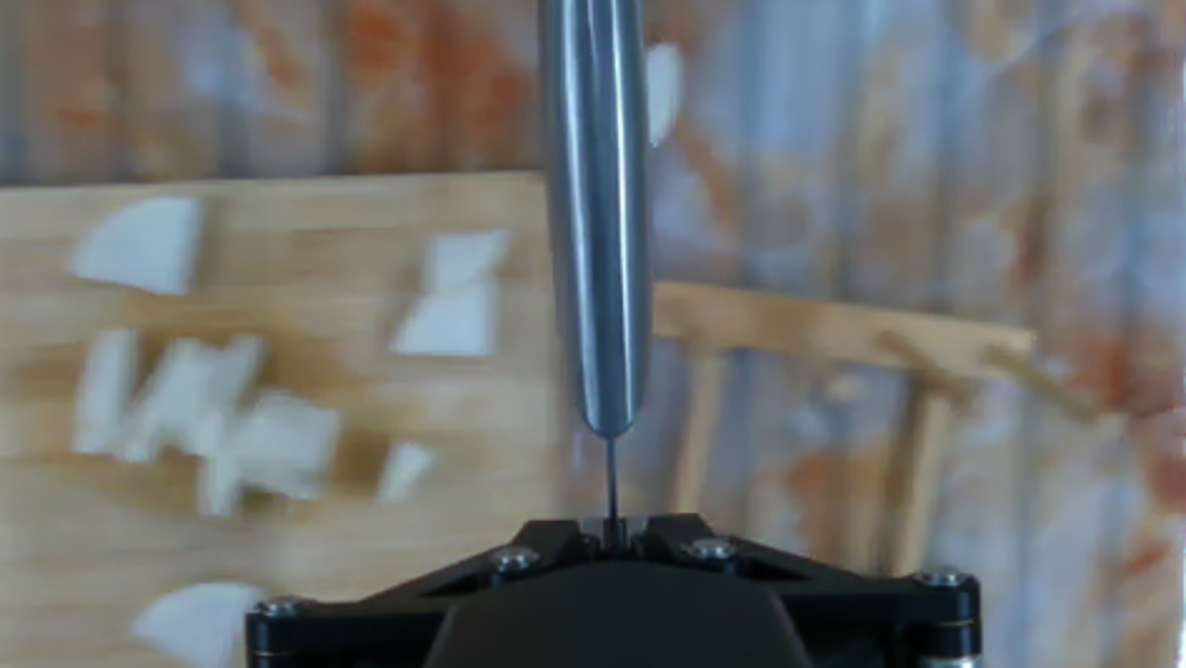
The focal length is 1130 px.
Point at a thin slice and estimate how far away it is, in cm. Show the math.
Location: (138, 248)
Opposite edges: (76, 246), (198, 246)
Apparent size = 198 - 76 = 122 px
Actual size ~ 4.3 cm
Depth = focal length * actual size / apparent size = 1130 * 4.3 / 122 = 39.8 cm
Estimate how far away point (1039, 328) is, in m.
0.468
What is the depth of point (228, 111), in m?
0.433
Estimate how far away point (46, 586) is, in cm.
43.2
